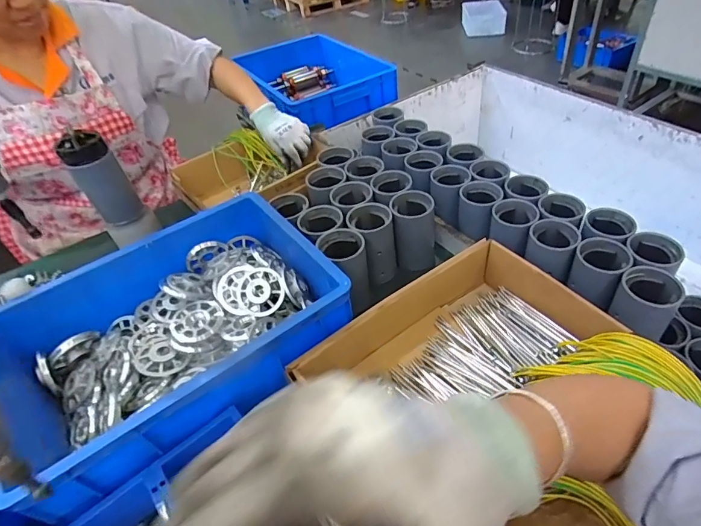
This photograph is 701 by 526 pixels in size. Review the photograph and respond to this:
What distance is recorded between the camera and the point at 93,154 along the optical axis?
2.540 ft

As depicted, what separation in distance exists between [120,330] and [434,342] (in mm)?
467

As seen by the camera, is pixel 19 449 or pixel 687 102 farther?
pixel 687 102

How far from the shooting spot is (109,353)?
0.65 m

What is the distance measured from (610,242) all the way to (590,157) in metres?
0.60

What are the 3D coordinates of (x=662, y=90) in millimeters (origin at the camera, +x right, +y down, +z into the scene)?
(1568, -867, 1962)

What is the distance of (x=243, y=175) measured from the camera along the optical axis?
0.99 meters

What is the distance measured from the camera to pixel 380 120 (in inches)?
38.11

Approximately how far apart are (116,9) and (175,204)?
41.7cm

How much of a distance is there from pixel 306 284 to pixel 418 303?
0.597 ft

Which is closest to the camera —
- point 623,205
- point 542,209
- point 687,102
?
point 542,209

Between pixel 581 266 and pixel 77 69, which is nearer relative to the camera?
pixel 581 266

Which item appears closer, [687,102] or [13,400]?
[13,400]

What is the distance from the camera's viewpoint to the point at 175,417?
502 mm

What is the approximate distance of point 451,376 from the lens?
564 millimetres

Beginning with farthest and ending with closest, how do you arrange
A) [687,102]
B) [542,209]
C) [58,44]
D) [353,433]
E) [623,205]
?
[687,102] → [623,205] → [58,44] → [542,209] → [353,433]

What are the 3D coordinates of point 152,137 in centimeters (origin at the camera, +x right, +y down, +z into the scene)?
(-45.2, -29.1, 103.4)

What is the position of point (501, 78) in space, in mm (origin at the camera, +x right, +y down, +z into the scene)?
(449, -543, 1204)

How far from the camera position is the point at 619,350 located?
1.571ft

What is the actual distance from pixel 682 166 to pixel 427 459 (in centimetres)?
105.3

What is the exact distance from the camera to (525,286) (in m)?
0.61

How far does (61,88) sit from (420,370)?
0.85 meters

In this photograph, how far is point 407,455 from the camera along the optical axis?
15.8cm
